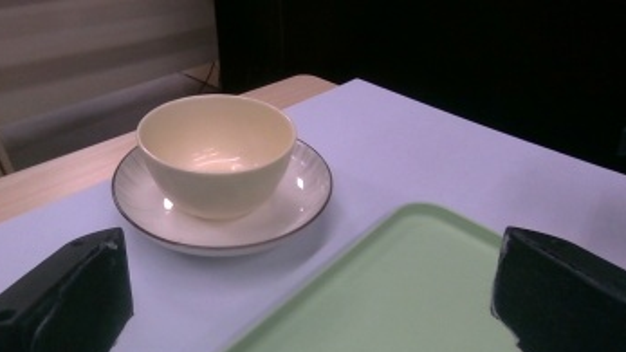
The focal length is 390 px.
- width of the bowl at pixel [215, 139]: 101 mm
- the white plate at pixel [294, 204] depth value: 336 mm
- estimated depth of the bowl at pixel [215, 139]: 359 mm
